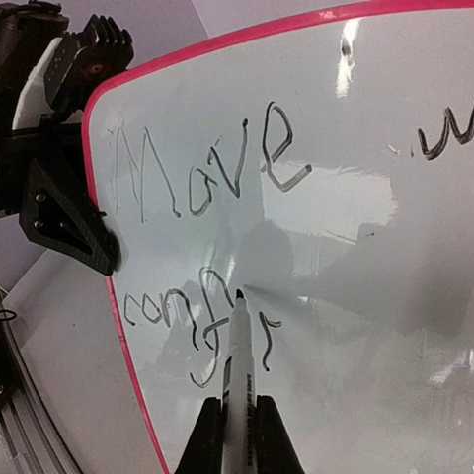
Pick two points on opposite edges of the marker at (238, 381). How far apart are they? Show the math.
Real size ≈ 1.0 cm
Edge pixels: (223, 381), (255, 381)
Size in pixels = 255 − 223 = 32 px
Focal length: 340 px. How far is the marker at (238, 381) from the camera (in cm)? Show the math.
Depth = focal length × real size ÷ size in pixels = 340 × 1.0 ÷ 32 = 10.6 cm
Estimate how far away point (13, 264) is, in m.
0.59
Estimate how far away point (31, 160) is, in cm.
16.8
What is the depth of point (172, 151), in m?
0.15
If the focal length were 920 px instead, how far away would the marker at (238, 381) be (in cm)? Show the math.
Depth = focal length × real size ÷ size in pixels = 920 × 1.0 ÷ 32 = 28.8 cm
